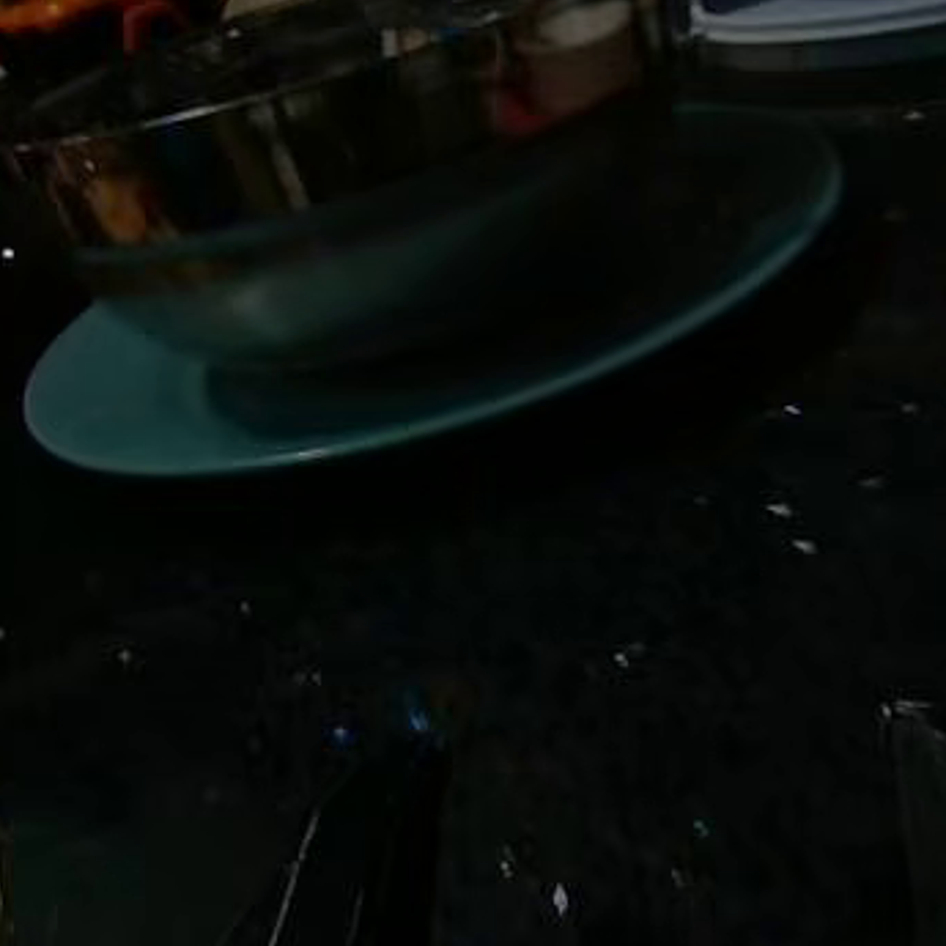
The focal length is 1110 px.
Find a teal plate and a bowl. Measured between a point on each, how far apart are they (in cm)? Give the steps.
Teal plate: pixel (744, 185), depth ≈ 28.2 cm
Bowl: pixel (360, 171), depth ≈ 20.3 cm
Difference across the image ≈ 8.6 cm
Depth difference = 28.2 − 20.3 = 7.9 cm
Distance = √(difference across the image² + depth difference²) = √(8.6² + 7.9²) = 11.7 cm
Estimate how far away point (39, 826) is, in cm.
16.4
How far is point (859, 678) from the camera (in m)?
0.154
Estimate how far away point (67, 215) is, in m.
0.207
